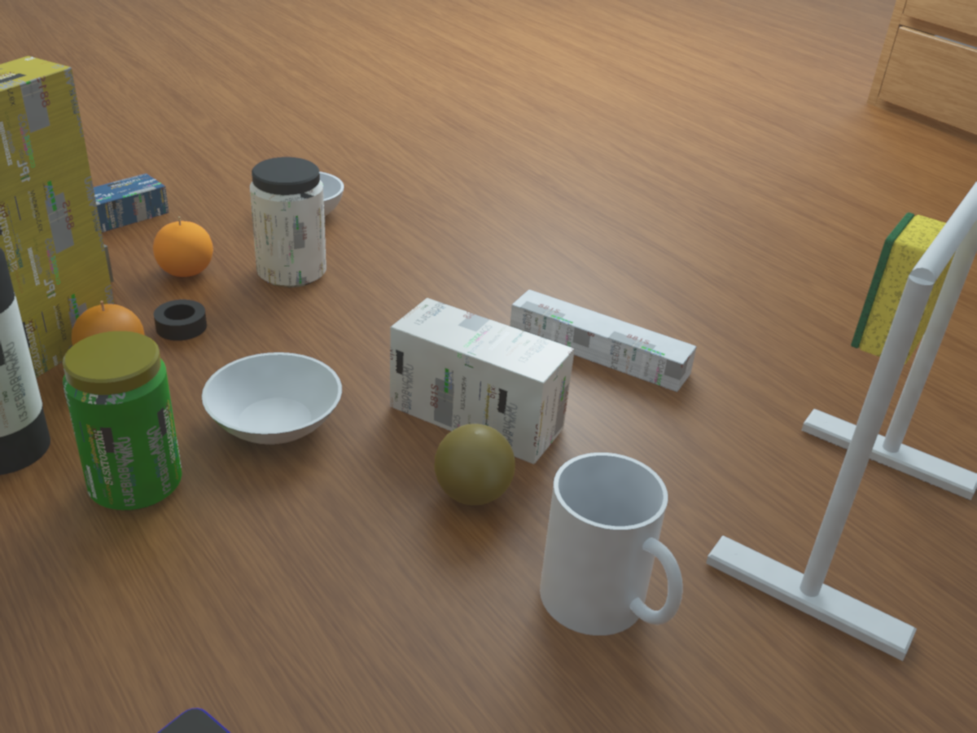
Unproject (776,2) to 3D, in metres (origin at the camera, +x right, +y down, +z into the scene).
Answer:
(0.700, -0.885, 2.369)

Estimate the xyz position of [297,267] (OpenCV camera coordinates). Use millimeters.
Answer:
(-216, -112, 1102)

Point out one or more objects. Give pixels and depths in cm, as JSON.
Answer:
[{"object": "mug", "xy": [602, 557], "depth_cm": 68.5}]

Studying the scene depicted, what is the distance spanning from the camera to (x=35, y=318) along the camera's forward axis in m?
0.92

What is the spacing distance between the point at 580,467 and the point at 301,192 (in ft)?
1.64

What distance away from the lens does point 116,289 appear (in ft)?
3.59

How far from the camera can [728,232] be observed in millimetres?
1310

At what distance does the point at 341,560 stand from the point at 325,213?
1.946 ft

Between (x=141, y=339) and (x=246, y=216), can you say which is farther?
(x=246, y=216)

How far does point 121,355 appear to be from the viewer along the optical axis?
758 millimetres

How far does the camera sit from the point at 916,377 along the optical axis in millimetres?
870

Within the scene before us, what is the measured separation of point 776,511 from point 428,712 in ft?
1.21

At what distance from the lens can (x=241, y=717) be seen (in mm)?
655

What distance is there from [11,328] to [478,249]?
1.930 ft

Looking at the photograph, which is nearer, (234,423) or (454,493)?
(454,493)

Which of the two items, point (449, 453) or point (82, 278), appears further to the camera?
point (82, 278)

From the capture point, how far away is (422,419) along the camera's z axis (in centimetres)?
93.2

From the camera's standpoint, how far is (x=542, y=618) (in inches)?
29.19
